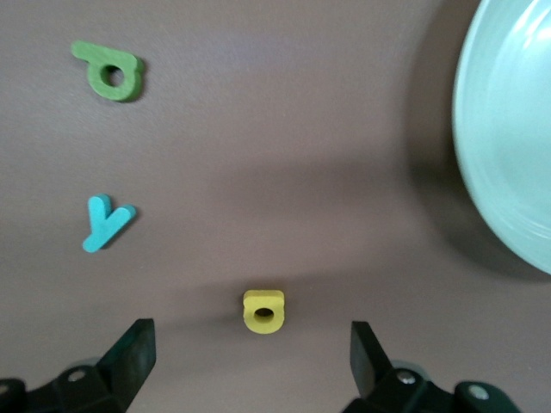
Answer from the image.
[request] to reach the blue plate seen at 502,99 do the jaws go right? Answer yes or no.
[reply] Yes.
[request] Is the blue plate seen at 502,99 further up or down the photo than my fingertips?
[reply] Up.
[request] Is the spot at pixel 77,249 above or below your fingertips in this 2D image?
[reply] Above.
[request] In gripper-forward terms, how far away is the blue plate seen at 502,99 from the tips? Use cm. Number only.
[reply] 1.8
